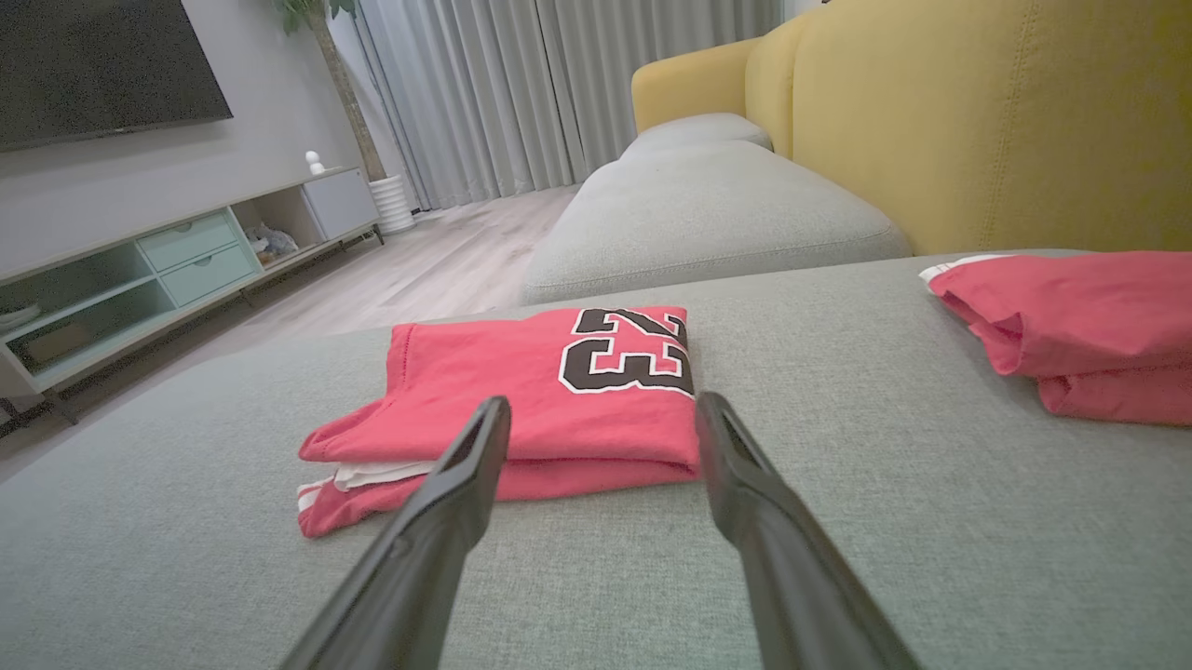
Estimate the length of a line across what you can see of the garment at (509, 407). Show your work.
Physical size ≈ 21.4 cm
Endpoints: (308, 438), (692, 380)
Size in the image = √((692 - 308)² + (438 - 380)²) = 388 px
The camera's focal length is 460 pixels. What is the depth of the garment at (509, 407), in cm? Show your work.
Distance = focal length · physical size / size in the image = 460 · 21.4 / 388 = 25.4 cm
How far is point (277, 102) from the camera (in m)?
2.636
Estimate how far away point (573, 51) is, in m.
3.187
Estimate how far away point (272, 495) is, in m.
0.272
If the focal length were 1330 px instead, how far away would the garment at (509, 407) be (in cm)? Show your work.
Distance = focal length · physical size / size in the image = 1330 · 21.4 / 388 = 73.4 cm
